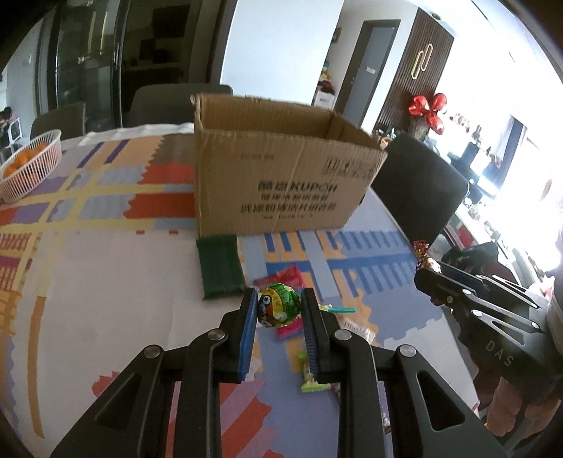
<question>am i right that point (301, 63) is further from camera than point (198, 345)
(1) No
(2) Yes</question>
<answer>(2) Yes</answer>
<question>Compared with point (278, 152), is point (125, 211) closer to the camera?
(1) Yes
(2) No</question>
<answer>(2) No</answer>
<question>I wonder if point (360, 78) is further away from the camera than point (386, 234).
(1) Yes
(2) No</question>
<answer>(1) Yes</answer>
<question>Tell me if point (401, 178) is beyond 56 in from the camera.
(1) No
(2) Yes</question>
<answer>(1) No</answer>
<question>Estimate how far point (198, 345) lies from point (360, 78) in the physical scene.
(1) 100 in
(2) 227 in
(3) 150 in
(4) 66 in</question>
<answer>(3) 150 in</answer>
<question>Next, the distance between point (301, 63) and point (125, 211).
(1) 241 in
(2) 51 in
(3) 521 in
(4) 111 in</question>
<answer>(2) 51 in</answer>
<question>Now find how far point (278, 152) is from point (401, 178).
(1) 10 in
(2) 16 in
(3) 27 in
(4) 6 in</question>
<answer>(3) 27 in</answer>
